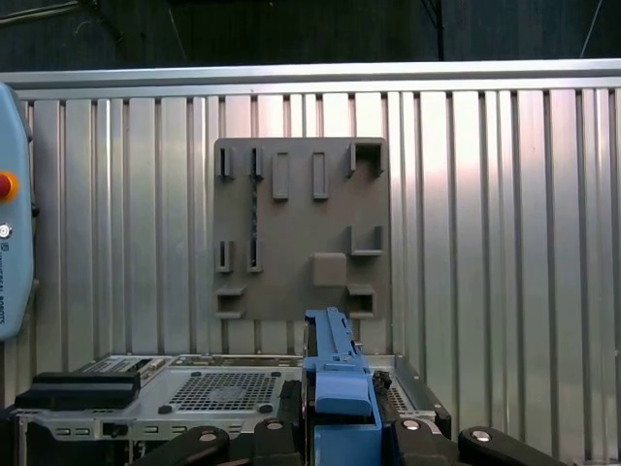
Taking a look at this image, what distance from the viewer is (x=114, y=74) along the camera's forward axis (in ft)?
1.53

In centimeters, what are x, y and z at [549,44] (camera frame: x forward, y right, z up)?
(129.1, 81.4, 65.7)

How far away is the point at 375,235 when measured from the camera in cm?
44.6

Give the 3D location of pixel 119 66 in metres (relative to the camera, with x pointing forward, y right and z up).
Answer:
(1.302, -0.653, 0.585)

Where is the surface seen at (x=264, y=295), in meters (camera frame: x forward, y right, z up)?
(0.455, -0.055, -0.069)

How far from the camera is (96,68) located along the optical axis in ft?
4.27

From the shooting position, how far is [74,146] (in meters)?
0.47

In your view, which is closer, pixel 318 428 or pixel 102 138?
pixel 318 428

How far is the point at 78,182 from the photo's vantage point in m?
0.47

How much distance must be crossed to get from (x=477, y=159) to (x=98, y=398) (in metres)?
0.47

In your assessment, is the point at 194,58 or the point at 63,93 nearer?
the point at 63,93

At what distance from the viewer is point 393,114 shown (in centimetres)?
46.4

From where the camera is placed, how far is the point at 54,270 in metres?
0.47

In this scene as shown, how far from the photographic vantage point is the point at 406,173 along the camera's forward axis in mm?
463

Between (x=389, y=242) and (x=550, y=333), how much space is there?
0.22 m

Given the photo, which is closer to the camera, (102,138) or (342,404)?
(342,404)

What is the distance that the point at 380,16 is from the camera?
4.241 feet

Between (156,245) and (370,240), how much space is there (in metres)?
0.26

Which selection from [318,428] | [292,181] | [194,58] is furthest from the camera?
[194,58]

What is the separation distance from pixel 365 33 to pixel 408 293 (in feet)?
3.70

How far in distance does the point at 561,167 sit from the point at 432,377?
29.8 centimetres

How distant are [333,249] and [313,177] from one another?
0.286 feet

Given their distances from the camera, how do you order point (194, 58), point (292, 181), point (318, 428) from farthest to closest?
point (194, 58) → point (292, 181) → point (318, 428)
